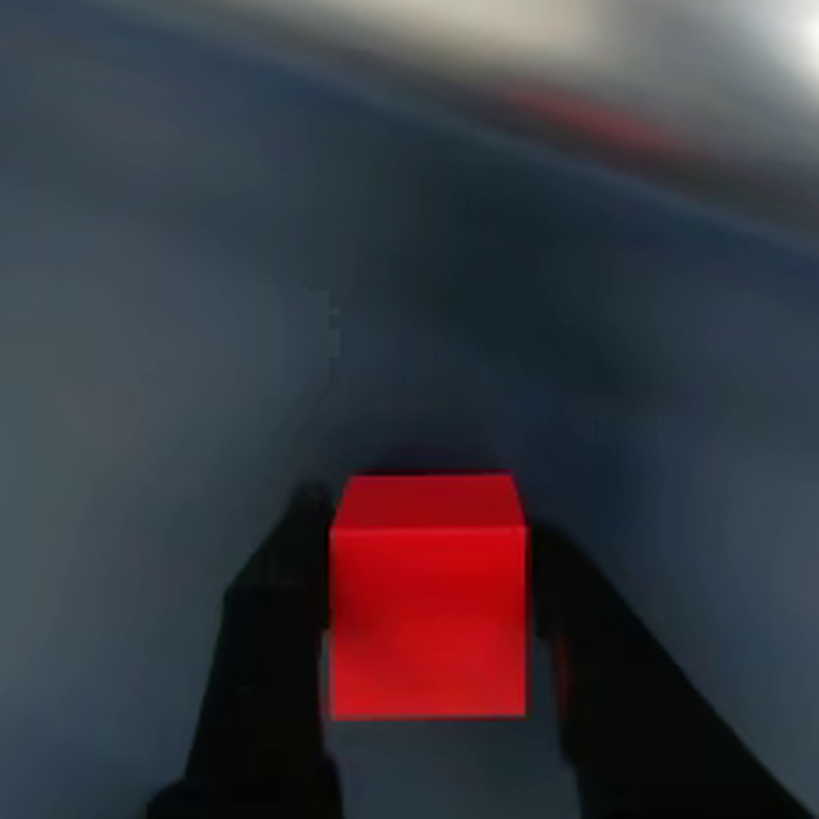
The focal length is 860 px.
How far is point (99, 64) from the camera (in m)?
0.147
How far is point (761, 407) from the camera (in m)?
0.139
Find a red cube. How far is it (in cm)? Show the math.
Pixel: (428, 589)
Edge pixels: (428, 474), (428, 719)
Size in the image = 719 - 474 = 245 px
Physical size ~ 3.7 cm
Depth = focal length * physical size / size in the image = 860 * 3.7 / 245 = 13.0 cm
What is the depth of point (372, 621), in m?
0.129
